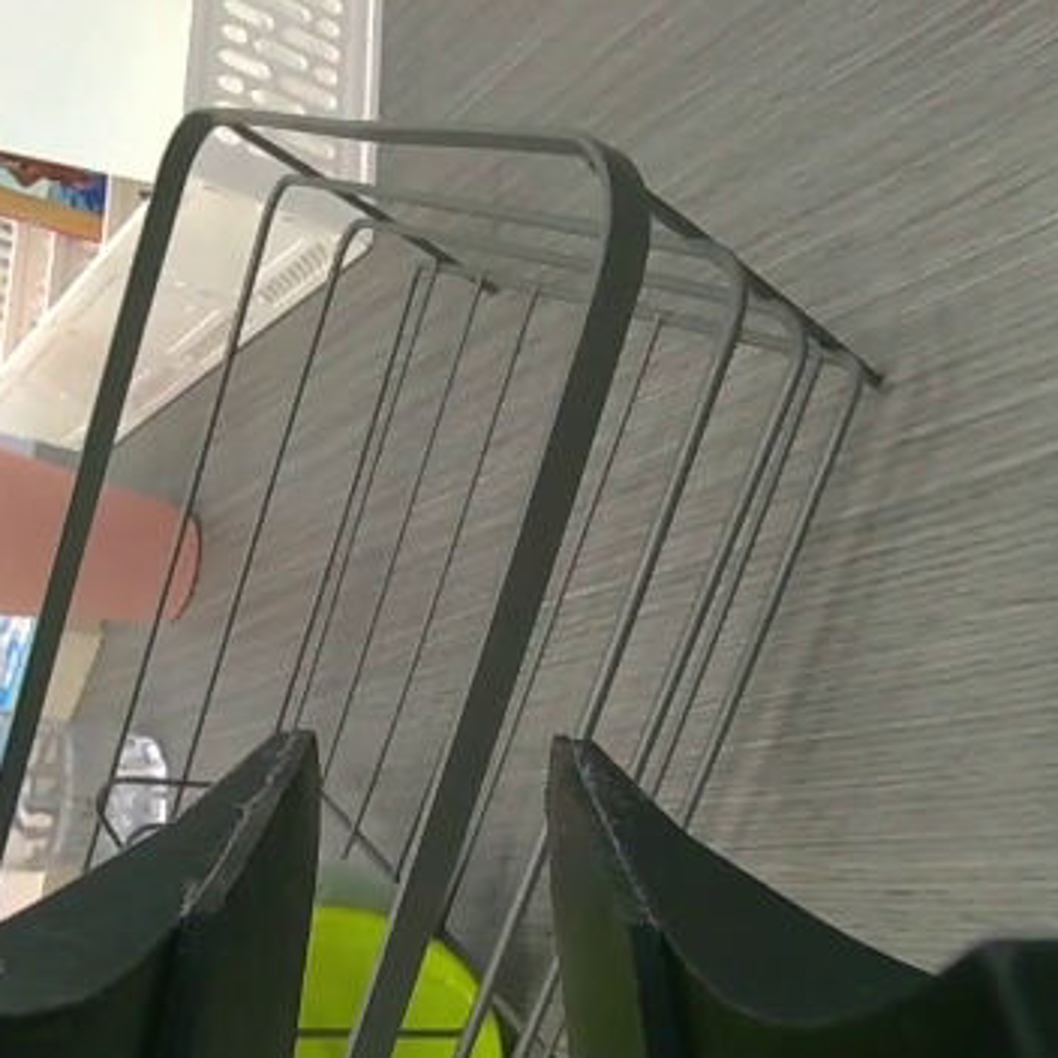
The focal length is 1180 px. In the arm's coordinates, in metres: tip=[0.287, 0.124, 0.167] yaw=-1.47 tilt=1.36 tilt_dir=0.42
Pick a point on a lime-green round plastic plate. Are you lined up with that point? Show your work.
Lime-green round plastic plate: at (347, 936)
Going straight down, the gripper lands at: (1053, 850)
Gap right in the picture ≈ -0.152 m
Gap up in the picture ≈ -0.013 m
Picture right, in the arm's axes = (cos(yaw), sin(yaw)) = (cos(-1.47), sin(-1.47)) = (0.101, -0.995)
Picture up, in the arm's axes = (-sin(yaw), cos(yaw)) = (0.995, 0.101)
Move = gap right × picture right + gap up × picture up = -0.152 × (0.101, -0.995) + (-0.013) × (0.995, 0.101) = (-0.028, 0.150) m
New position = tip + move = (0.287, 0.124) + (-0.028, 0.150) = (0.259, 0.274) m
Length of the move = √((-0.028)² + 0.150²) = 0.153 m
Lined up (within 0.02 m)? 0.153 ≥ 0.02, so no
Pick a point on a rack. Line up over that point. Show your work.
Rack: at (509, 371)
Going straight down, the gripper lands at: (1053, 850)
Gap right in the picture ≈ -0.157 m
Gap up in the picture ≈ 0.176 m
Picture right, in the arm's axes = (cos(yaw), sin(yaw)) = (cos(-1.47), sin(-1.47)) = (0.101, -0.995)
Picture up, in the arm's axes = (-sin(yaw), cos(yaw)) = (0.995, 0.101)
Move = gap right × picture right + gap up × picture up = -0.157 × (0.101, -0.995) + 0.176 × (0.995, 0.101) = (0.159, 0.174) m
New position = tip + move = (0.287, 0.124) + (0.159, 0.174) = (0.446, 0.298) m
Length of the move = √(0.159² + 0.174²) = 0.236 m
Lined up before moving (within 0.02 m)? 0.236 ≥ 0.02, so no
